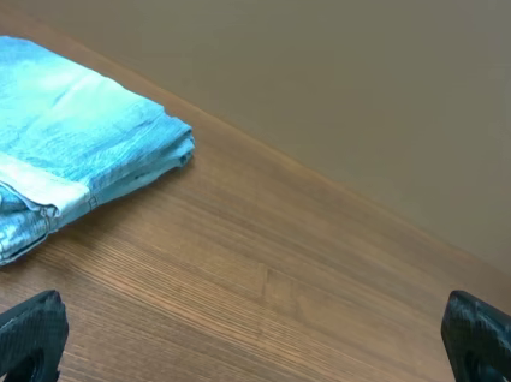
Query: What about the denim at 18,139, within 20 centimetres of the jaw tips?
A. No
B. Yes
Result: A
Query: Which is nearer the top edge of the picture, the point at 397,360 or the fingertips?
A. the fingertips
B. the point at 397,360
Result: A
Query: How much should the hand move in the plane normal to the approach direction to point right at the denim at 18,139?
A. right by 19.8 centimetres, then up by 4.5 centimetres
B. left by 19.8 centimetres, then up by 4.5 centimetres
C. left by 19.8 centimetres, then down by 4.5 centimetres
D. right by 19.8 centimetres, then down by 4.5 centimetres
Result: C
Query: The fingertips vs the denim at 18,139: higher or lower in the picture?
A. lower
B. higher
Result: A
